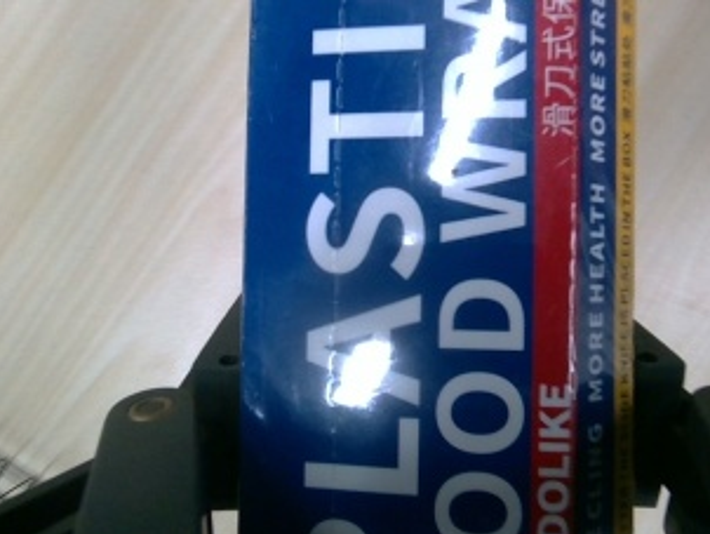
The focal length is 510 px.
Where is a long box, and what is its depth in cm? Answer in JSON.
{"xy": [438, 292], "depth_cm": 6.7}
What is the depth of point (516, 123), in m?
0.067
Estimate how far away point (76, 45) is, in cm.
20.2
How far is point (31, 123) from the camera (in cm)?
20.2
